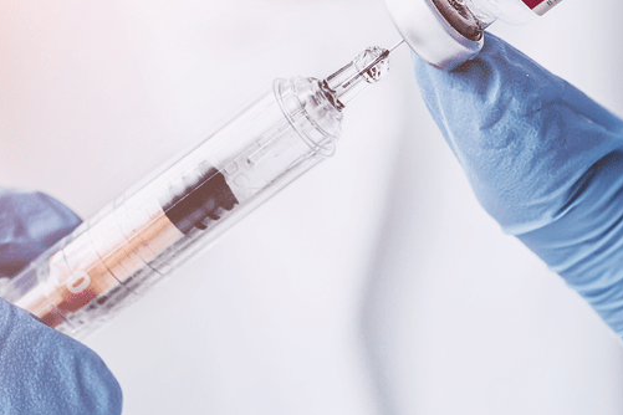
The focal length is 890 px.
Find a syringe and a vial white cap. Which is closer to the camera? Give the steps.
Syringe: pixel (187, 203), depth ≈ 19.1 cm
Vial white cap: pixel (425, 22), depth ≈ 16.8 cm
Depths: 16.8 < 19.1
Closer to the camera: vial white cap
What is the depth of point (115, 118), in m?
0.195
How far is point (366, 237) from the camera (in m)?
0.194
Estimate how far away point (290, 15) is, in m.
0.194
